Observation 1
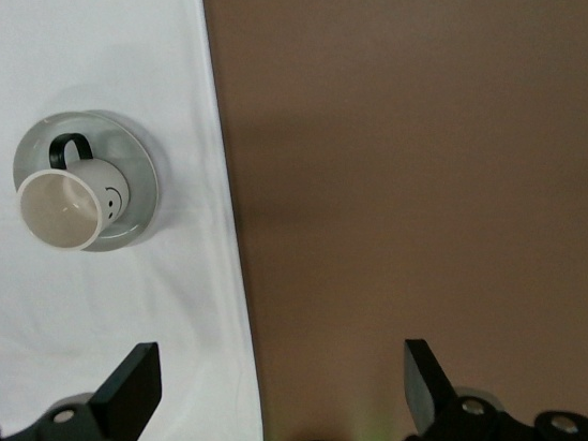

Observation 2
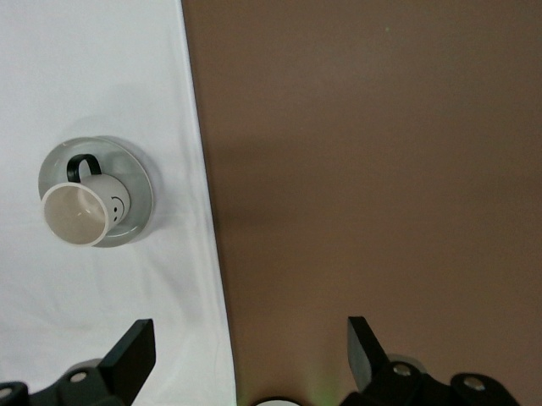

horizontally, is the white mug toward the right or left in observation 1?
left

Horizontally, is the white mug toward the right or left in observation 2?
left

